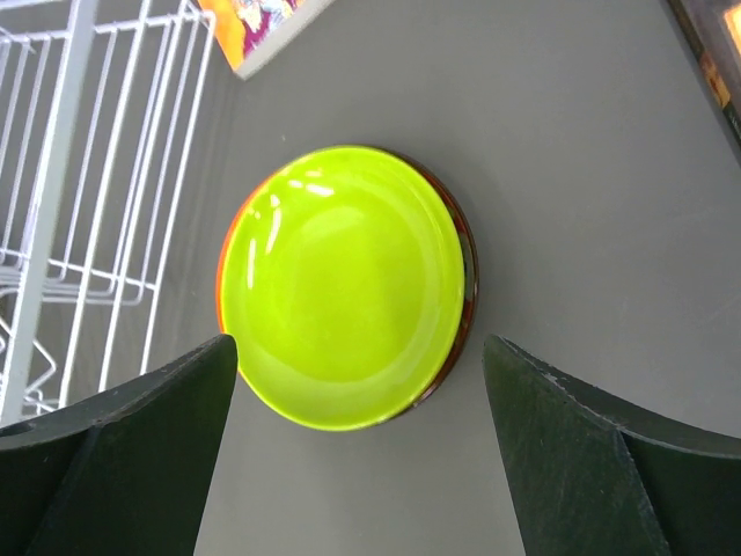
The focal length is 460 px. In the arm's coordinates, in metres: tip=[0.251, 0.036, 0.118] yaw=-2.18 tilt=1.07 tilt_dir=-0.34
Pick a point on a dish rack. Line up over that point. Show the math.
Dish rack: pixel (101, 89)
Where the gripper would land: (431, 344)
Error right in the image ≈ -0.289 m
Error up in the image ≈ 0.210 m
Image right, in the arm's axes = (cos(yaw), sin(yaw)) = (cos(-2.18), sin(-2.18)) = (-0.572, -0.820)
Image up, in the arm's axes = (-sin(yaw), cos(yaw)) = (0.820, -0.572)
Move = error right × image right + error up × image up = -0.289 × (-0.572, -0.820) + 0.210 × (0.820, -0.572) = (0.338, 0.117) m
Target = tip + move = (0.251, 0.036) + (0.338, 0.117) = (0.589, 0.153) m
Length of the move = √(0.338² + 0.117²) = 0.358 m
Lined up before the move (within 0.02 m)? 0.358 ≥ 0.02, so no
